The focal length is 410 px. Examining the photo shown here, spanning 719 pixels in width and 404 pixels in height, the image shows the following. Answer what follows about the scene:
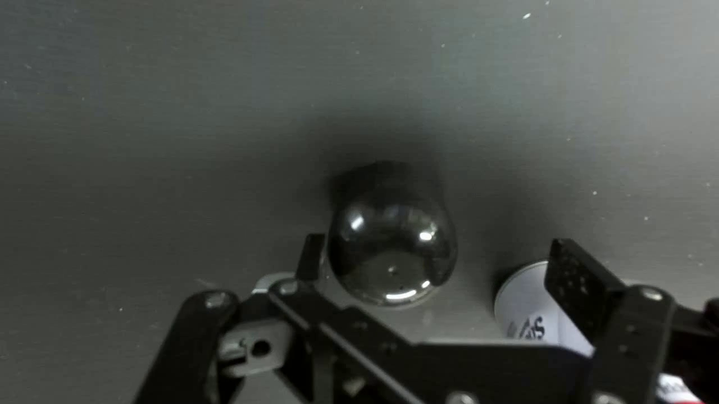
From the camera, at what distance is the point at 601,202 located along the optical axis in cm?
19.2

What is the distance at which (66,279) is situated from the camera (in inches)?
8.56

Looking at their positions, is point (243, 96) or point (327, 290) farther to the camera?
point (327, 290)

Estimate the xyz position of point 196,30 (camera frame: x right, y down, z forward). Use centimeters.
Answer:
(-6.7, -7.1, 16.7)

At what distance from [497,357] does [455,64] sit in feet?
0.397

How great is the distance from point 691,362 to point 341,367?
0.098 meters

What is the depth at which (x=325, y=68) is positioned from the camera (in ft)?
0.564

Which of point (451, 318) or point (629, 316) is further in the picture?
point (451, 318)

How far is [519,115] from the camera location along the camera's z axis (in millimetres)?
178

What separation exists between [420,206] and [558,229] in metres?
0.085

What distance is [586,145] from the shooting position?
0.597 feet

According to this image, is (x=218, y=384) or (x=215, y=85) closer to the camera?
(x=218, y=384)

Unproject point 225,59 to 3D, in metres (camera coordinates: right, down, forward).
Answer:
(-0.057, -0.060, 0.171)

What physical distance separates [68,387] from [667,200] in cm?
34.2

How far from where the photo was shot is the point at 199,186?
0.195 meters

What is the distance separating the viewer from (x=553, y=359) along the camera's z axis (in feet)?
0.299

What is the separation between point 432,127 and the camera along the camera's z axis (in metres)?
0.181

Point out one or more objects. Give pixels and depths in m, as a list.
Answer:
- white spray can (525,308): 0.180 m
- black dome (391,247): 0.153 m
